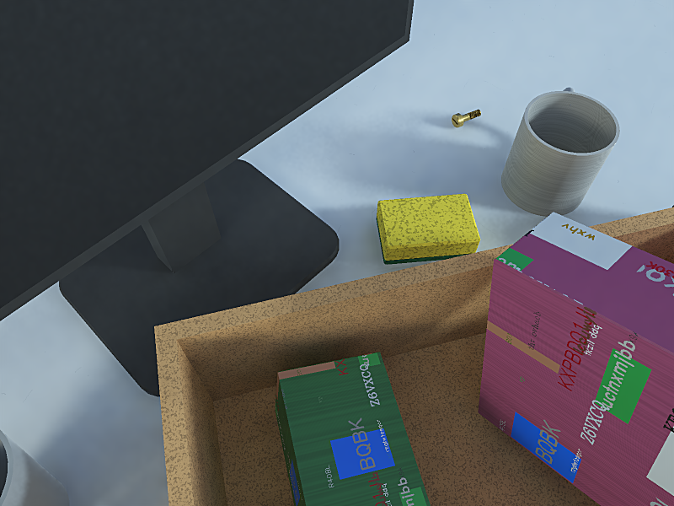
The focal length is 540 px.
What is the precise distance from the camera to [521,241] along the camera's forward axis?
0.318 meters

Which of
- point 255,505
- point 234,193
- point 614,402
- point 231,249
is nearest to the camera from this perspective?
point 614,402

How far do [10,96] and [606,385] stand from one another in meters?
0.350

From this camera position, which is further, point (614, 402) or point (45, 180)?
point (45, 180)

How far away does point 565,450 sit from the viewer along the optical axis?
0.351 m

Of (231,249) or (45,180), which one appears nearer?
(45,180)

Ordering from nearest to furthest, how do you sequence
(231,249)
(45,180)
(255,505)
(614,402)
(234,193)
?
(614,402) → (45,180) → (255,505) → (231,249) → (234,193)

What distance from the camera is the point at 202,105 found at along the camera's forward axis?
382mm

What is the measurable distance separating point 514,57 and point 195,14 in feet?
1.549

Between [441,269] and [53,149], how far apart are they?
9.87 inches

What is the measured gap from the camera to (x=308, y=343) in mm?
391

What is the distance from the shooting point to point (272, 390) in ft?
1.439

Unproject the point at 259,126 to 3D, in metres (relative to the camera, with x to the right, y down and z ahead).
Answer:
(-0.064, -0.103, 0.441)

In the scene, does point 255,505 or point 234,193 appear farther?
point 234,193

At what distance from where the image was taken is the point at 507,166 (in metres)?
0.542

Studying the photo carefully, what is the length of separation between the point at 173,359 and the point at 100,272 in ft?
0.676

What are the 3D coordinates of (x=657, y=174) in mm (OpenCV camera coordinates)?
(337, -83, 569)

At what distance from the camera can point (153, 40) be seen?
323 millimetres

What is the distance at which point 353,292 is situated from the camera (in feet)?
1.162

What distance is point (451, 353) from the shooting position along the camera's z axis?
455mm

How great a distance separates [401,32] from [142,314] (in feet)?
1.150

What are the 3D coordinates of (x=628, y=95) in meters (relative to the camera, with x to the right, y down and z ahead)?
(0.342, -0.185, 0.637)

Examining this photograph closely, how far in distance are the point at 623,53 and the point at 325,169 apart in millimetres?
419
